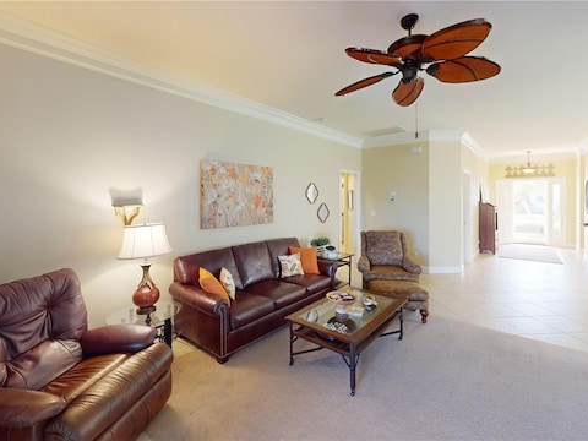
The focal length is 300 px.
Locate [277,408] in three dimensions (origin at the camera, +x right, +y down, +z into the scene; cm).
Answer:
(-12, 132, 209)

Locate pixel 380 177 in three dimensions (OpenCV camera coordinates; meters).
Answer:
(1.81, -0.91, 6.32)

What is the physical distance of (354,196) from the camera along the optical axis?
6.64 m

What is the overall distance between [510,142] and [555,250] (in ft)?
12.2

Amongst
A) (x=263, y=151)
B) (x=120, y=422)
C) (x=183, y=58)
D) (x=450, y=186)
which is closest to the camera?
(x=120, y=422)

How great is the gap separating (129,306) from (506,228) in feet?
34.7

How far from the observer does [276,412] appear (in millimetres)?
2056

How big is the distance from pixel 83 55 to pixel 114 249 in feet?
5.64

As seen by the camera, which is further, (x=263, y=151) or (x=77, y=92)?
(x=263, y=151)

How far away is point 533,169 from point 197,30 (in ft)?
33.0

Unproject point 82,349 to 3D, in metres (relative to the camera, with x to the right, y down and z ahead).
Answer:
(-1.44, 0.88, 2.00)

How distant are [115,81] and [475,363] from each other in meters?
4.17

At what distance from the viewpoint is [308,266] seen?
4.14 meters

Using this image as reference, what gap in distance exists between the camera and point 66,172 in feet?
8.16

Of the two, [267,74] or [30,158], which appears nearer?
[30,158]

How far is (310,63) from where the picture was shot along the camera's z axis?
112 inches

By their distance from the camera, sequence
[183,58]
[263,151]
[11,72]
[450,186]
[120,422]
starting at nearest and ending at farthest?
[120,422] → [11,72] → [183,58] → [263,151] → [450,186]

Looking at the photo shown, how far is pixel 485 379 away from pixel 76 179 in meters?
3.79

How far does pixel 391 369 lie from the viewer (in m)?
2.58

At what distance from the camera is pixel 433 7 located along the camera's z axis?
2053mm

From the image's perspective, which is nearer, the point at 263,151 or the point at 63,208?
the point at 63,208

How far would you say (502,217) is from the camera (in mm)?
9465

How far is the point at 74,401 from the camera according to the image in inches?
59.1
